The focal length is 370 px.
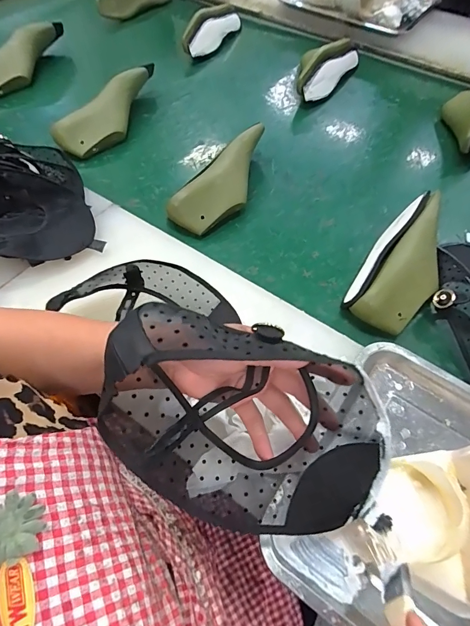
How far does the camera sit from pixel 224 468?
407mm

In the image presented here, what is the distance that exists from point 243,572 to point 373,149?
2.709ft

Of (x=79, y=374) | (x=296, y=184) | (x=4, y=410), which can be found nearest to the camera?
(x=4, y=410)

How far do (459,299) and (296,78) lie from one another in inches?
25.59

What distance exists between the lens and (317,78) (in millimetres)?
858

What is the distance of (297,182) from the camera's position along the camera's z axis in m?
0.74

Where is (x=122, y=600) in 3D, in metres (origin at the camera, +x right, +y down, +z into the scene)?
(-0.070, 0.179, 0.228)

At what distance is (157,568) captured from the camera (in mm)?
284

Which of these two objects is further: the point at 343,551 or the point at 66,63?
the point at 66,63

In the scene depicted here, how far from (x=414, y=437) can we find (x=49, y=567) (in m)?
0.38

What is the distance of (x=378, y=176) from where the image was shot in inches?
29.94

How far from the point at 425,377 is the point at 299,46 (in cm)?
106.0

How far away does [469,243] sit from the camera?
64.9 centimetres

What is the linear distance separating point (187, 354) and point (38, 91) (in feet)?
3.41

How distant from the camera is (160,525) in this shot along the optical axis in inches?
14.33

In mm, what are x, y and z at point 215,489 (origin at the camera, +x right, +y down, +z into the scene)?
(-21, 187, 391)

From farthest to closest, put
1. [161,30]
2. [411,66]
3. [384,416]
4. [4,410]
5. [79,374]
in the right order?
1. [161,30]
2. [411,66]
3. [79,374]
4. [384,416]
5. [4,410]

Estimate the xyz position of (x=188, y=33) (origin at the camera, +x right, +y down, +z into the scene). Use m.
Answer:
(-0.120, -0.728, 0.957)

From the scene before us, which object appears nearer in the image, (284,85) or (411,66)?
(284,85)

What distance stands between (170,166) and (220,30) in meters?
0.58

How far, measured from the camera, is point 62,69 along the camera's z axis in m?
1.04

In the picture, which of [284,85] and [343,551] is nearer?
[343,551]

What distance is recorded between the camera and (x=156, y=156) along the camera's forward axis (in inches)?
31.06
